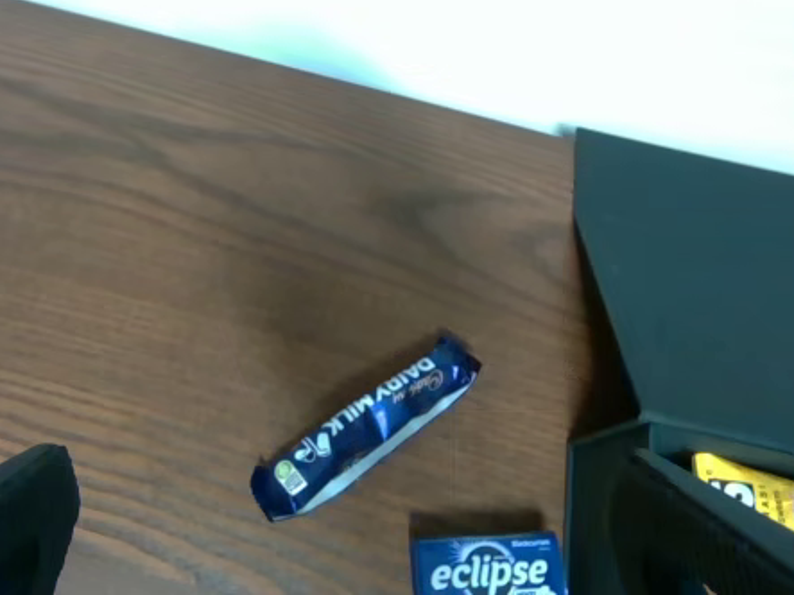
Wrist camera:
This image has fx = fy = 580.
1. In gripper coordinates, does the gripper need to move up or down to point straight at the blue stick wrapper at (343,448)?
down
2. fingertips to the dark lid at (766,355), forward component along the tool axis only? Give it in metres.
0.207 m
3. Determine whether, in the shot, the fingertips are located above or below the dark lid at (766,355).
below
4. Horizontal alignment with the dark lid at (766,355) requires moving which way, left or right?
right
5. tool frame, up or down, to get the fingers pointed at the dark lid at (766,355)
down
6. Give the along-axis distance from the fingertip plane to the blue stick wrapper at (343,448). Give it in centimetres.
17.0 cm
